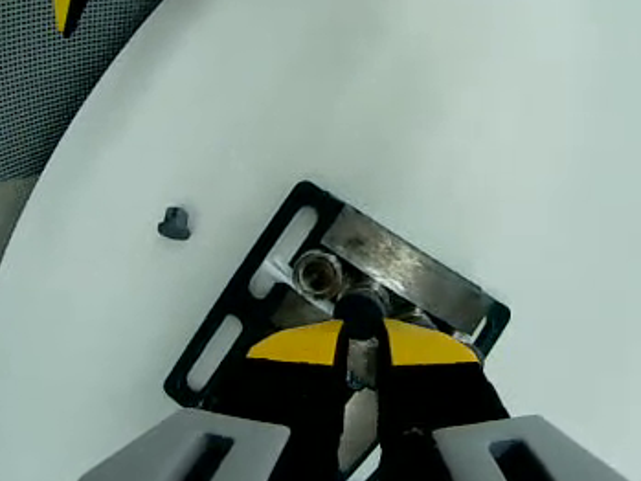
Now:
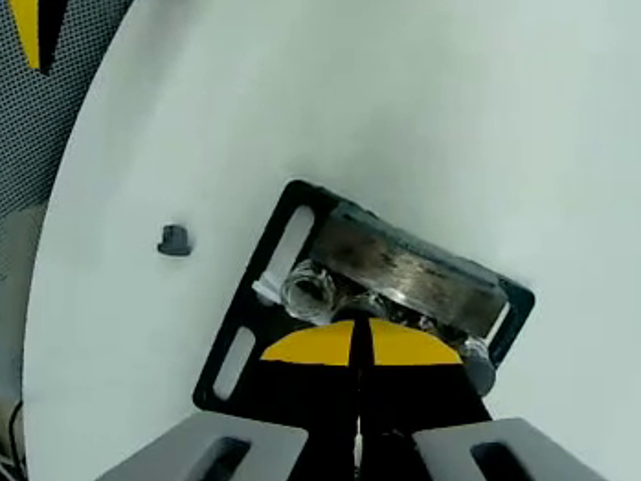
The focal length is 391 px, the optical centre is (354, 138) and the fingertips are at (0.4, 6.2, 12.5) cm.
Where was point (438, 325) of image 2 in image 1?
[431, 318]
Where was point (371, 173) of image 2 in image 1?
[372, 183]
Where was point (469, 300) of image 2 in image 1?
[460, 298]
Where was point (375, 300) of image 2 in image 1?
[377, 289]
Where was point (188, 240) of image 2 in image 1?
[188, 224]
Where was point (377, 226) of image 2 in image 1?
[381, 225]
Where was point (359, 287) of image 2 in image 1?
[363, 276]
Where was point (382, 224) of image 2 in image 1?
[383, 226]
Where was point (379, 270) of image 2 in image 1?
[384, 262]
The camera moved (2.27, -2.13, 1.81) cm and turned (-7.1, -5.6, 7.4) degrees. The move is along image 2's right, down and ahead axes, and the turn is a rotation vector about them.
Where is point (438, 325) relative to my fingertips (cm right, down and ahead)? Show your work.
Same point in image 1: (431, 318)
Lens distortion: significant, but it mostly cancels in the depth
Without the rotation = (431, 318) rotated by (7.1, 5.6, -7.4) degrees = (486, 253)
Parallax in y = 253 - 325 = -72 px
Pixels from centre = 253 - 138 = 115 px
Depth = (focal length * move down - pixels from centre * move ahead) / parallax = (391 * (-2.13) - 115 * 1.81) / (-72) = (-832.83 - 208.15) / (-72) = -1040.98 / (-72) = 14.5 cm
Right of the camera ≈ 3.4 cm
Down from the camera ≈ 7.8 cm
Offset = (right, down, depth) - fingertips = (3.4, 7.8, 14.5) - (0.4, 6.2, 12.5) = (3.0, 1.6, 2.0) cm
Would closing now pinch that exact spot? no
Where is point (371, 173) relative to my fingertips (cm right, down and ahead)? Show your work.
Same point in image 1: (372, 183)
Lens distortion: small
Without the rotation = (372, 183) rotated by (7.1, 5.6, -7.4) degrees = (413, 129)
Parallax in y = 129 - 173 = -44 px
Pixels from centre = 129 - 138 = -9 px
Depth = (focal length * move down - pixels from centre * move ahead) / parallax = (391 * (-2.13) - (-9) * 1.81) / (-44) = (-832.83 - (-16.29)) / (-44) = -816.54 / (-44) = 18.6 cm
Right of the camera = (x - centre x) * depth / focal length = (371 - 354) * 18.6 / 391 = 0.8 cm
Down from the camera = (y - centre y) * depth / focal length = (173 - 138) * 18.6 / 391 = 1.7 cm
Offset = (right, down, depth) - fingertips = (0.8, 1.7, 18.6) - (0.4, 6.2, 12.5) = (0.4, -4.5, 6.1) cm
Would closing now pinch that exact spot? no
